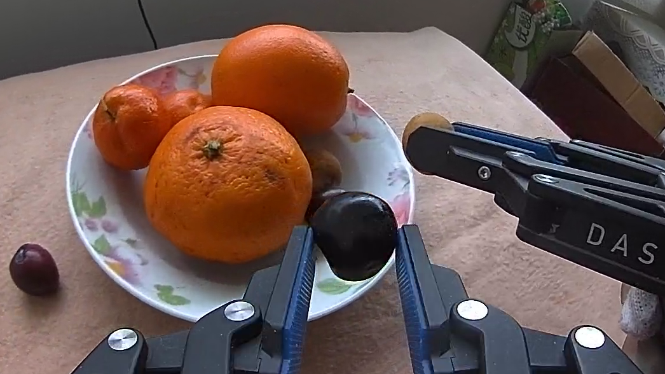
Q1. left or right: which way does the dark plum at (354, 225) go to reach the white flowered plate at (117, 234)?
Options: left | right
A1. left

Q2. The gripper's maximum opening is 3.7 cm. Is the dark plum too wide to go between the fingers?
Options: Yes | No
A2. No

